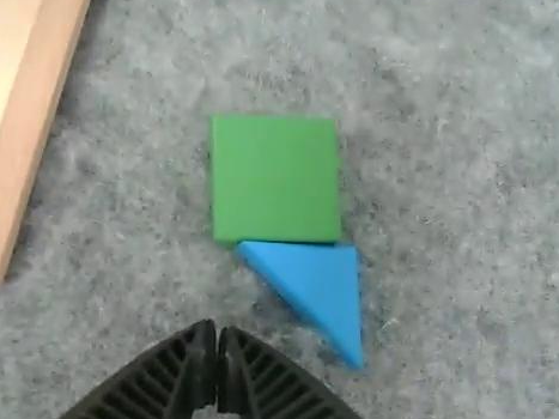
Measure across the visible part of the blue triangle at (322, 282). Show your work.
Real size ≈ 2.5 cm
Endpoints: (294, 310), (355, 250)
Apparent size = √((355 - 294)² + (310 - 250)²) = 86 px
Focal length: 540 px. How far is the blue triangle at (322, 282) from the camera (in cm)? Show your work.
Depth = focal length · real size / apparent size = 540 · 2.5 / 86 = 15.7 cm
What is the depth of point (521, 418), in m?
0.173
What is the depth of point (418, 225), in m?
0.174
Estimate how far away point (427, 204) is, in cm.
17.6
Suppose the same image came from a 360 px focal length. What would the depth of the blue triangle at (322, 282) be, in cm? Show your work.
Depth = focal length · real size / apparent size = 360 · 2.5 / 86 = 10.5 cm
